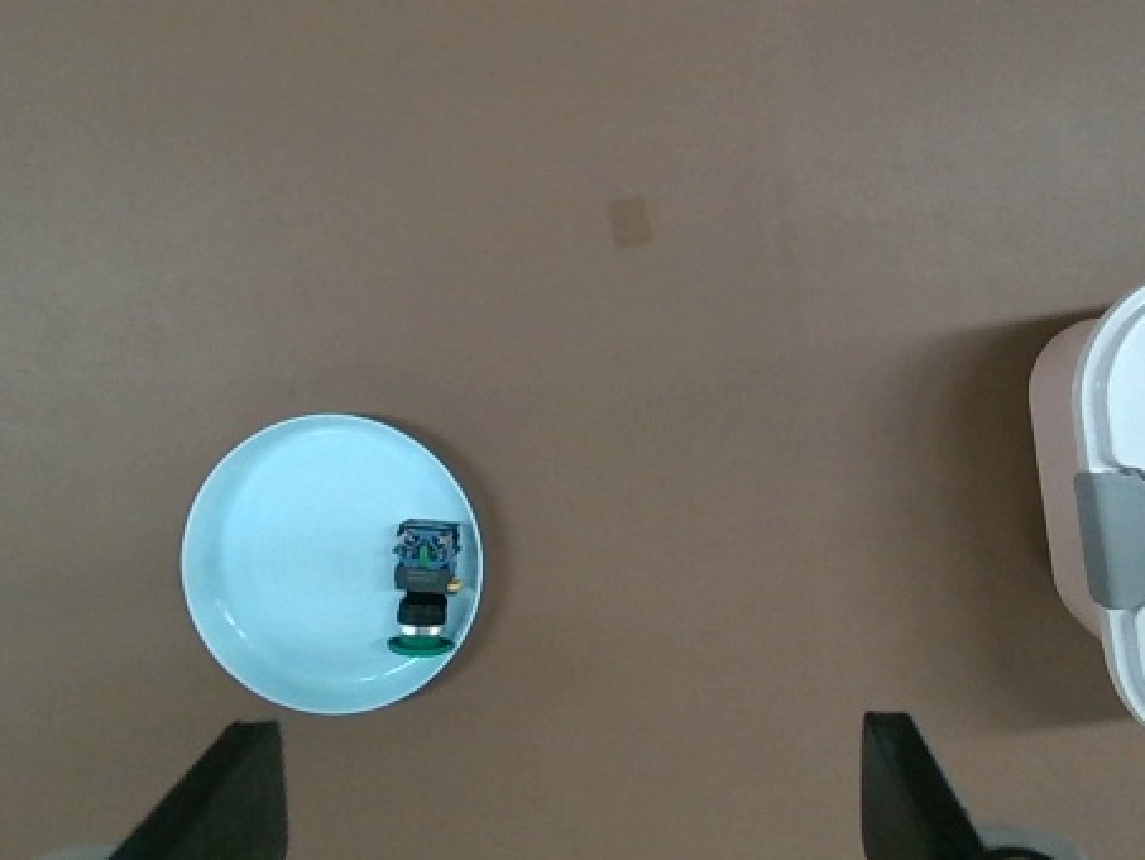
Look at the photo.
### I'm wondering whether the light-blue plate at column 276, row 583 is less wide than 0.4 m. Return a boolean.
True

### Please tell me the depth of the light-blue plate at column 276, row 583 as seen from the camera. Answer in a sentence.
The range from the camera to the light-blue plate at column 276, row 583 is 608 mm.

